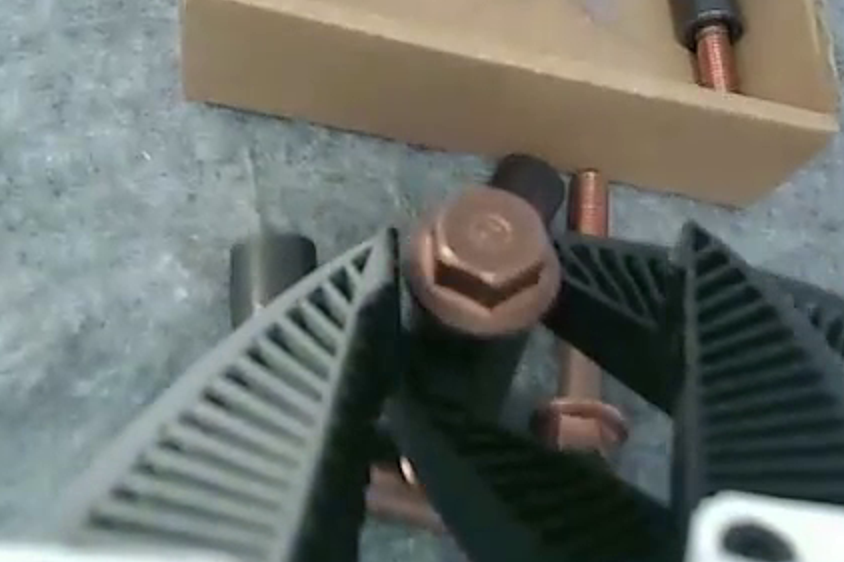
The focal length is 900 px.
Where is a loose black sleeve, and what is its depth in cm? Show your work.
Pixel: (269, 267)
Opposite edges: (228, 291), (303, 234)
Size in pixels = sqrt((303 - 228)**2 + (291 - 234)**2) = 94 px
True size ~ 1.9 cm
Distance from the camera = focal length * true size / size in pixels = 900 * 1.9 / 94 = 18.2 cm
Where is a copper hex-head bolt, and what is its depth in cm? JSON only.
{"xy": [481, 251], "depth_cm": 11.9}
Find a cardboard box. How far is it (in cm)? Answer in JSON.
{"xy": [465, 91], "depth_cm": 20.0}
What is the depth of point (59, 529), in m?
0.077
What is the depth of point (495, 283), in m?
0.118
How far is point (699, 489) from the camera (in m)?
0.083
